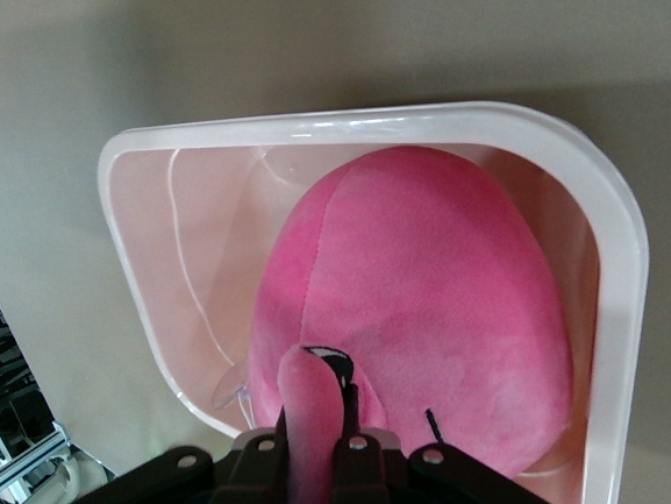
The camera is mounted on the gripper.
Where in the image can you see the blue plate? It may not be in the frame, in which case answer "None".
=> None
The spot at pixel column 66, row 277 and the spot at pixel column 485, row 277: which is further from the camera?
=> the spot at pixel column 66, row 277
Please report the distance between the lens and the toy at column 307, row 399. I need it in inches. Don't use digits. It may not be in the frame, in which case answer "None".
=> five inches
